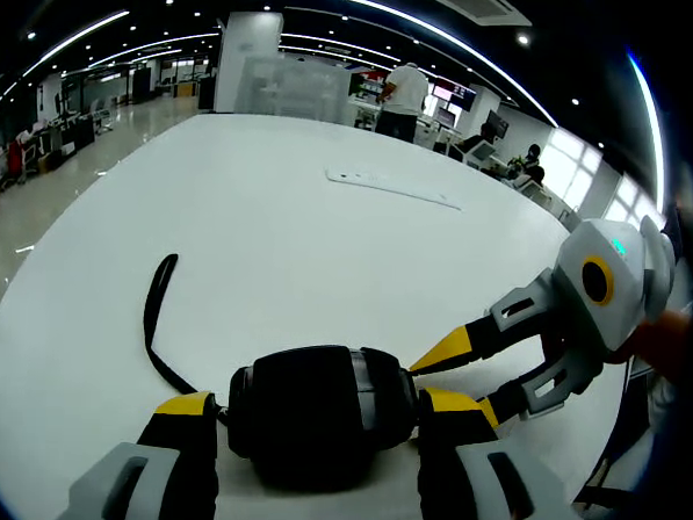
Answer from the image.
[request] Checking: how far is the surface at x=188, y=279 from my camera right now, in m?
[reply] roughly 0.168 m
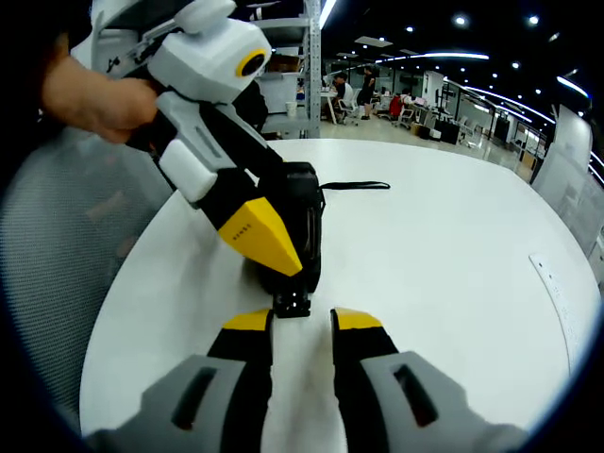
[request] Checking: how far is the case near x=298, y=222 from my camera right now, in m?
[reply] roughly 0.126 m
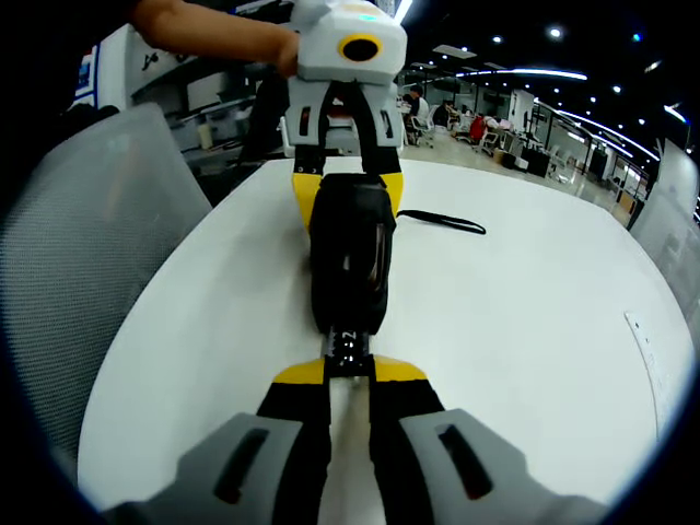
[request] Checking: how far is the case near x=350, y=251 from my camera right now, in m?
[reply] roughly 0.120 m
